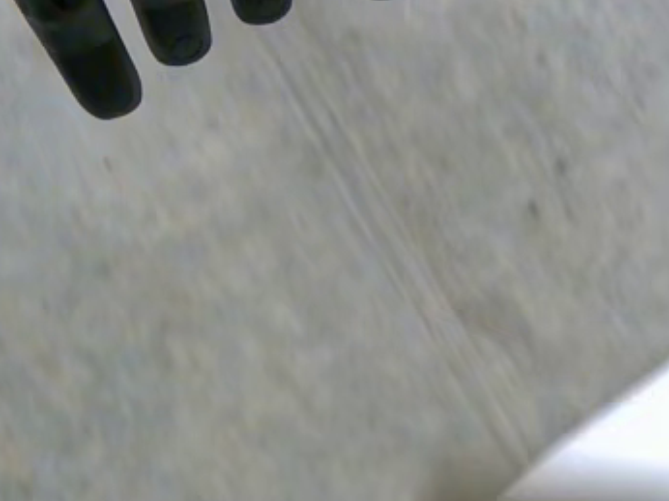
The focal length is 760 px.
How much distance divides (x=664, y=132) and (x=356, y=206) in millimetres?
246

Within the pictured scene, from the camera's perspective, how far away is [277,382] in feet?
1.62

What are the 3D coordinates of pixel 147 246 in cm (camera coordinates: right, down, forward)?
(-11.6, -0.2, 49.1)

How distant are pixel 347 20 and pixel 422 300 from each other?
0.20 metres

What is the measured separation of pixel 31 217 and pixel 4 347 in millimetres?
80

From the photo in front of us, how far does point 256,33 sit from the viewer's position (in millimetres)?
515

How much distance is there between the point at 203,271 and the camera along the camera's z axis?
49.5 cm

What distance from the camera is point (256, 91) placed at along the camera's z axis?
512 mm

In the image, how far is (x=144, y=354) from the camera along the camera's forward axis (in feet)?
1.59

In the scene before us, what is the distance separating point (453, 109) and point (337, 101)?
3.24 inches

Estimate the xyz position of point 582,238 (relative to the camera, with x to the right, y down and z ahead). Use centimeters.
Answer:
(18.1, -0.9, 54.1)

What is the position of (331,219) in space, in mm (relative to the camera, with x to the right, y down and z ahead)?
(-1, -20, 512)

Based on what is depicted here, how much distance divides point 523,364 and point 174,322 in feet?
0.78

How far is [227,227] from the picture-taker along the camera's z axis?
0.50m

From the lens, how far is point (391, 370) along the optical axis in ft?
1.67

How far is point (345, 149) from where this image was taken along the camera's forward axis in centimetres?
51.8

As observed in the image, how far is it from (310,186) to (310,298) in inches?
2.94

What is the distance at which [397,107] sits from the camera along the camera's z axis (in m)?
0.53
